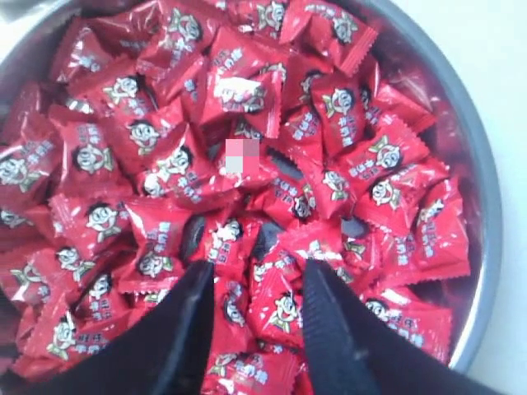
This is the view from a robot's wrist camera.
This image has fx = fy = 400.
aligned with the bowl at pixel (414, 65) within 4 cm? No
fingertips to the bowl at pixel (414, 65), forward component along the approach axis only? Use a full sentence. The forward distance from the fingertips along the gripper's axis to the bowl at pixel (414, 65) is 9.0 cm.
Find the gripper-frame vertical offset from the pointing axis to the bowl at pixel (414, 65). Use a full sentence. The TCP, moving up or down in the gripper's frame to center on the bowl at pixel (414, 65), needs to go 5.6 cm up.
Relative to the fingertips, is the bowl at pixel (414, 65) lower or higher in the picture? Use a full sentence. In the picture, the bowl at pixel (414, 65) appears higher than the fingertips.
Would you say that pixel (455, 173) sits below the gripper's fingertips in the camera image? No.
